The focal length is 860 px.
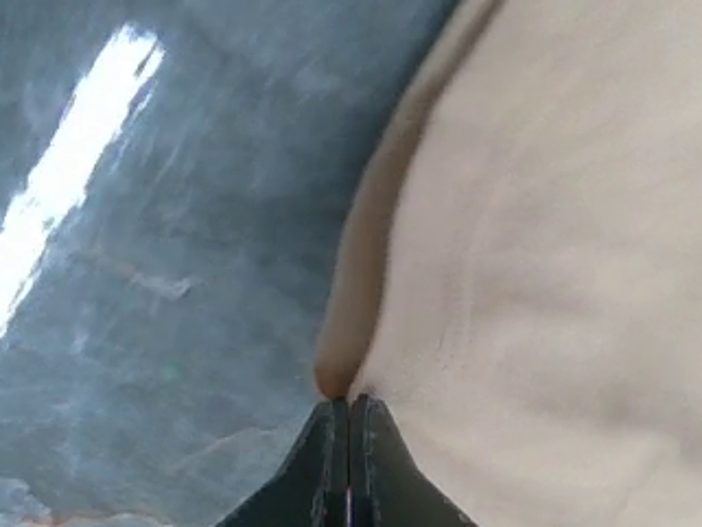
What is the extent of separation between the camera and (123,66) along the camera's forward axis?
0.604 ft

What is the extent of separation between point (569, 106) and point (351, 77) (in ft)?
0.164

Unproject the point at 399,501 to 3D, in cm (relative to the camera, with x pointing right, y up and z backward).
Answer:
(0.5, -2.7, -9.5)

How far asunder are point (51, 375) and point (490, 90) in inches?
4.66

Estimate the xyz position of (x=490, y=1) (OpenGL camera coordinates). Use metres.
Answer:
(0.031, 0.057, -0.190)

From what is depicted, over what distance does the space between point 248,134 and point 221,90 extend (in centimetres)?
1.1

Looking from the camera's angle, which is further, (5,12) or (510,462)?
(510,462)

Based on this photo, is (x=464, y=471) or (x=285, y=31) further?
(x=464, y=471)

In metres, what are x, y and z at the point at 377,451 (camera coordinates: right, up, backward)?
(0.004, -0.025, -0.113)

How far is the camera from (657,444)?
21.5 centimetres

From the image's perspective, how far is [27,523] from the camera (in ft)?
0.660

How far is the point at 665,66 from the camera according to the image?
0.197 metres

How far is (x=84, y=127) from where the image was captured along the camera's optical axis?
0.185 m

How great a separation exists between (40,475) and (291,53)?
11.3 cm

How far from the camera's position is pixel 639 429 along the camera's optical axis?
0.213 metres

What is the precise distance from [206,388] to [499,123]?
91 millimetres

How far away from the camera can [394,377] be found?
7.92 inches

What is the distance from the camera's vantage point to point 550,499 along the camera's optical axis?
0.213 metres

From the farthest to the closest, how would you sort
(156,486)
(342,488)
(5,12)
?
(156,486) → (5,12) → (342,488)

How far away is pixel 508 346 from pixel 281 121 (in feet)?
0.245

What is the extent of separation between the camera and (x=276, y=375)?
0.660 feet

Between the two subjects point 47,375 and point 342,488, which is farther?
point 47,375

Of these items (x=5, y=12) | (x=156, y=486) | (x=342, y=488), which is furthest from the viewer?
(x=156, y=486)
